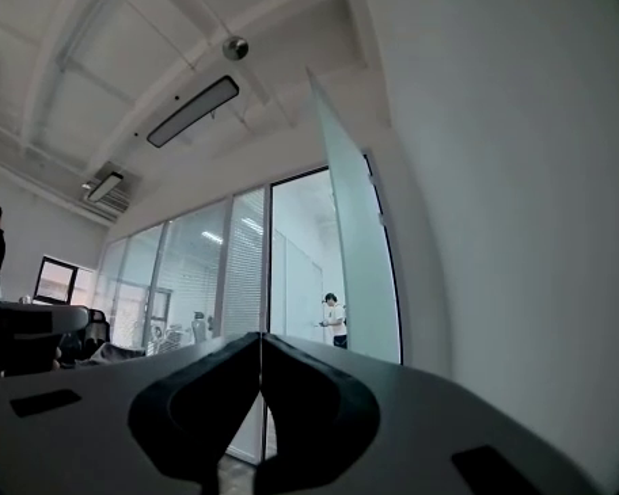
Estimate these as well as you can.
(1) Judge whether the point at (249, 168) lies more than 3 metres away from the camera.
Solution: No.
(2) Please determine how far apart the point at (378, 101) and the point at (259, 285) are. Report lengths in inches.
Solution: They're about 77.6 inches apart.
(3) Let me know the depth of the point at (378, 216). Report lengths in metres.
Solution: It's 1.376 metres away.
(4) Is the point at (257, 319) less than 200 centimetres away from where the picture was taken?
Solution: Yes.
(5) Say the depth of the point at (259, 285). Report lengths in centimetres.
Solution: Maybe 154.1 centimetres.
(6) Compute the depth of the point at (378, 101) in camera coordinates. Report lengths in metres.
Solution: The camera is 1.668 metres from the point at (378, 101).
